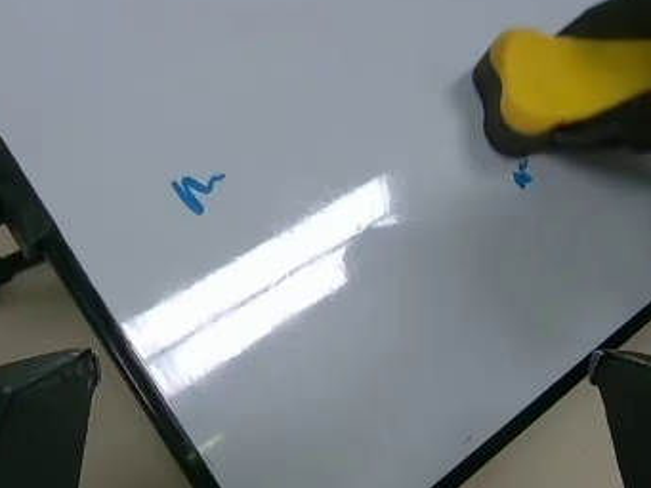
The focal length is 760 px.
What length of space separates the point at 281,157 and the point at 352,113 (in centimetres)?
3.0

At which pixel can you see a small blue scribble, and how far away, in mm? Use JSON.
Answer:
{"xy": [524, 178], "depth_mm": 247}

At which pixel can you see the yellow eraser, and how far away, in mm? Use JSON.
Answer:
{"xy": [575, 84], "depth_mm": 235}

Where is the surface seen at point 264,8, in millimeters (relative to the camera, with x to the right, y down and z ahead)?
(-18, -70, 229)

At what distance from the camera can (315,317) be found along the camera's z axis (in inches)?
7.76

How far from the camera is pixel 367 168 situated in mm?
222

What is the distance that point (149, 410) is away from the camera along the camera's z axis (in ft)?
0.563

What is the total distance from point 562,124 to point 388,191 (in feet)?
0.190

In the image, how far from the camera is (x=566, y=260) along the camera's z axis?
0.242 meters

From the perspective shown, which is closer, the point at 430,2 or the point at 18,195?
the point at 18,195

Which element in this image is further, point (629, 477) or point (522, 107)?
point (522, 107)

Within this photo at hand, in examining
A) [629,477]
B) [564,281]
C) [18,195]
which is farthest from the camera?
[564,281]

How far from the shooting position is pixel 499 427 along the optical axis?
0.681 feet

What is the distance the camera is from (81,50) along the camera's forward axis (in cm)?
19.9

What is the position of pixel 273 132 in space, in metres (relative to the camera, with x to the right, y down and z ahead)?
(-0.015, -0.031, 0.213)

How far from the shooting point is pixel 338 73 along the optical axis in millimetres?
231

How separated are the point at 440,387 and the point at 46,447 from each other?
0.139 meters

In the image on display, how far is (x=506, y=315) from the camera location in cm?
22.3

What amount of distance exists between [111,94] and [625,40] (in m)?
0.158
